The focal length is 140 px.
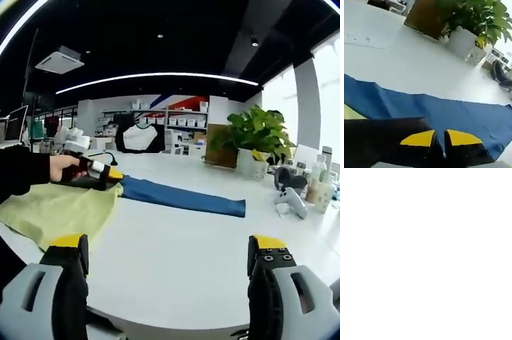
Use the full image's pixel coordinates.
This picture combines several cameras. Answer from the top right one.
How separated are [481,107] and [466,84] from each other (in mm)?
91

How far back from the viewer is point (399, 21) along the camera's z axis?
647 millimetres

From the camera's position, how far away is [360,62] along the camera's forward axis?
0.201 meters

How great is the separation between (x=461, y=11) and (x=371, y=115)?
0.593 metres

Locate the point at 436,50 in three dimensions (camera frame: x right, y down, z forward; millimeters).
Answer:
(30, -125, 499)

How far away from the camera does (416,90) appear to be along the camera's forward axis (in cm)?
22.0

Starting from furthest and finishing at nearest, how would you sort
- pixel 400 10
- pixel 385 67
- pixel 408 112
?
pixel 400 10
pixel 385 67
pixel 408 112

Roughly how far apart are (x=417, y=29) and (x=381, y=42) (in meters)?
0.408

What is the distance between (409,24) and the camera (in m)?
0.654

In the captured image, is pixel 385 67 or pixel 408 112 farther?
pixel 385 67

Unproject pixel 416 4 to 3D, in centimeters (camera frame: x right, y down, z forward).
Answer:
(-6.7, -39.9, 60.6)

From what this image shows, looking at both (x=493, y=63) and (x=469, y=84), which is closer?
(x=469, y=84)

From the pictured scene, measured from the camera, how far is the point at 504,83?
0.553 m

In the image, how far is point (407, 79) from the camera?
235 mm

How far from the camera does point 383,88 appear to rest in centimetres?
17.8

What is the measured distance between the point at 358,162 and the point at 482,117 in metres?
0.221

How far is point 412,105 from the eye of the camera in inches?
6.95
